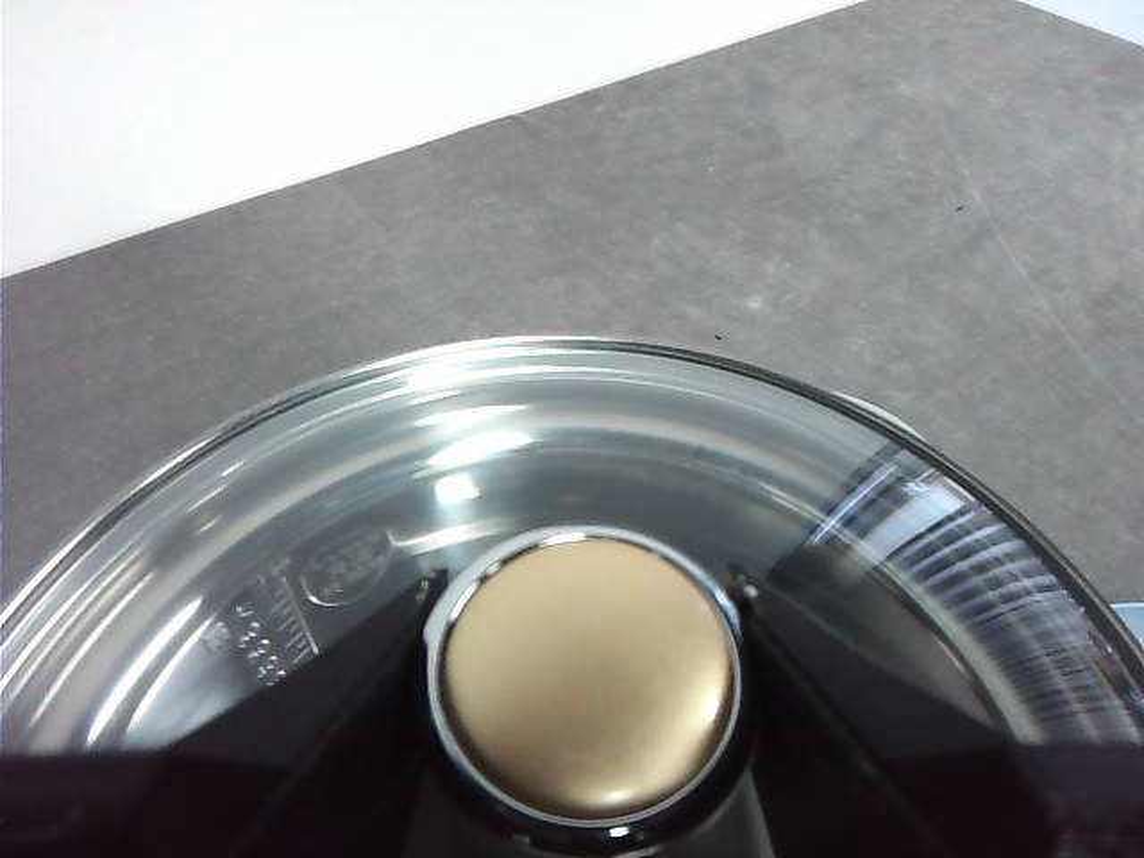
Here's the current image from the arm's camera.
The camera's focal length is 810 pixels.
Check whether the tan knob measures more than 2 inches from side to side. Yes or no? no
